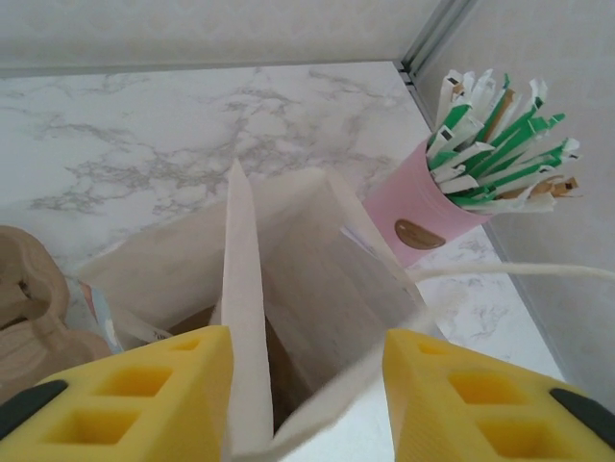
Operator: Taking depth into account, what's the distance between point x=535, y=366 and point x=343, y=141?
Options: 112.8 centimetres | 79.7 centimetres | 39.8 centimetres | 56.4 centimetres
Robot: 39.8 centimetres
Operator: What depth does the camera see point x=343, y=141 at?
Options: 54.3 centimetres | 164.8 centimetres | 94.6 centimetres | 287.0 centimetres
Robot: 54.3 centimetres
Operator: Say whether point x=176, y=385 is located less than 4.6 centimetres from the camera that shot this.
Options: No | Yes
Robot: No
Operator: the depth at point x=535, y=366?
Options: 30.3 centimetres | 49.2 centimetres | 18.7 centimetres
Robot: 49.2 centimetres
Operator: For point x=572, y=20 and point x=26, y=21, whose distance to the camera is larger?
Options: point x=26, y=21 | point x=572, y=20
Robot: point x=572, y=20
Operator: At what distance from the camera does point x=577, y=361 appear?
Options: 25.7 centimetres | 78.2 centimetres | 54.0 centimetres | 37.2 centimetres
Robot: 54.0 centimetres
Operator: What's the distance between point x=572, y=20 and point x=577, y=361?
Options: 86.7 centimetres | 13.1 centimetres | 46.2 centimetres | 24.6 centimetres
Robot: 46.2 centimetres
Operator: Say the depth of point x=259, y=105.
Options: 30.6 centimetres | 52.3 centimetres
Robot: 52.3 centimetres
